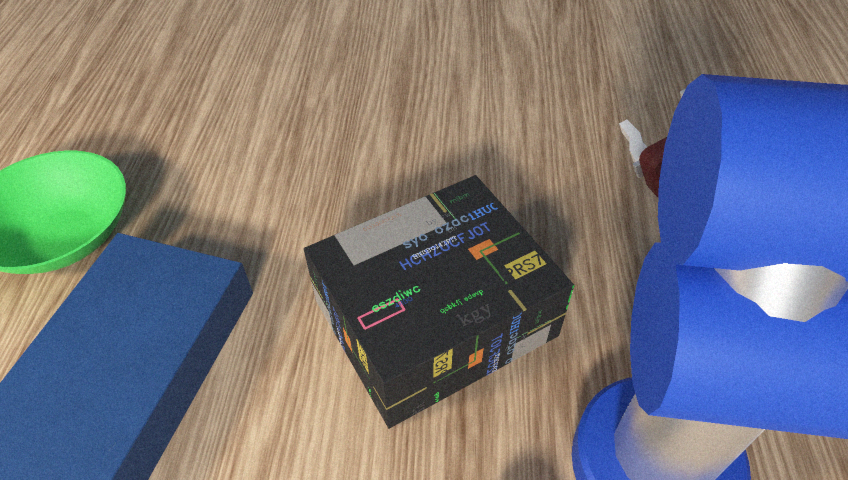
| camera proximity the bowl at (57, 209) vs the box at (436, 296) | The box. |
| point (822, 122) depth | 0.28m. |
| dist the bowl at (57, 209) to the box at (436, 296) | 0.44m. |
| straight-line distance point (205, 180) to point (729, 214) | 0.58m. |
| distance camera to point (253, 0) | 0.95m. |
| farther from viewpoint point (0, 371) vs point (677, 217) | Point (0, 371). |
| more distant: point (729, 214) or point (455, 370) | Point (455, 370). |
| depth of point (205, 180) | 0.71m. |
